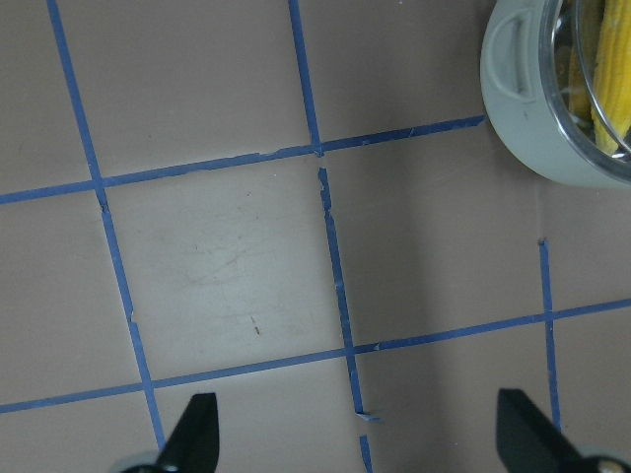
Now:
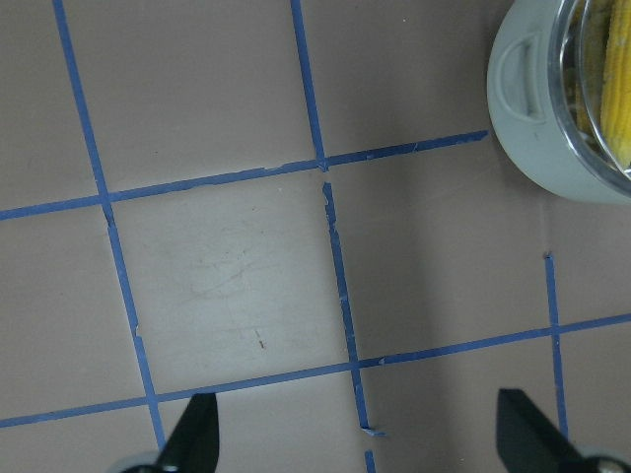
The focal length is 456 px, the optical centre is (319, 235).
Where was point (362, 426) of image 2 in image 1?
[357, 411]
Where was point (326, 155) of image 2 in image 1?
[322, 140]
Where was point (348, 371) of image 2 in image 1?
[343, 357]
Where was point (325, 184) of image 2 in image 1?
[321, 170]
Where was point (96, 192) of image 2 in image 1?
[89, 177]
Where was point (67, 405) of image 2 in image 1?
[62, 391]
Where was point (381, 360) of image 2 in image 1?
[375, 346]
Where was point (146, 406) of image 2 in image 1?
[142, 392]
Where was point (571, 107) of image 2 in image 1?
[563, 91]
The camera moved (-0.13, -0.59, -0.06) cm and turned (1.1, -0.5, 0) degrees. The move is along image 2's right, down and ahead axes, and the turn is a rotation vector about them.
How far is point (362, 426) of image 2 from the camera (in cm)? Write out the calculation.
Same point in image 1: (357, 411)
Lens distortion: small
With the camera's turn undone = (357, 411) rotated by (-1.1, 0.5, 0) degrees = (361, 421)
Parallax in y = 421 − 426 = -5 px, too small to triangulate
Depth ≈ 55.0 cm
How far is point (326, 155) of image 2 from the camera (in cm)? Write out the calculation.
Same point in image 1: (322, 140)
Lens distortion: small
With the camera's turn undone = (322, 140) rotated by (-1.1, 0.5, 0) degrees = (326, 149)
Parallax in y = 149 − 155 = -6 px, too small to triangulate
Depth ≈ 49.5 cm
